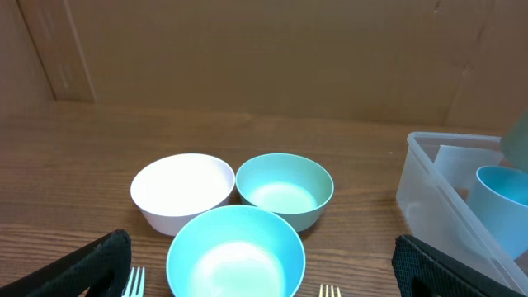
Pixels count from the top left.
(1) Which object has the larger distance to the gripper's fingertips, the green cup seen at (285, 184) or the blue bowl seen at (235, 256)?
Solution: The green cup.
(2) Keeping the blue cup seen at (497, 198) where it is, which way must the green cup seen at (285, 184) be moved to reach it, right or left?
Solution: Right.
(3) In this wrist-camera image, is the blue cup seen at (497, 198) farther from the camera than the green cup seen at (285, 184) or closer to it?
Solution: Closer.
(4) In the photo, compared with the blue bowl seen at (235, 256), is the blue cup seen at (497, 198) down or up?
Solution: Up.
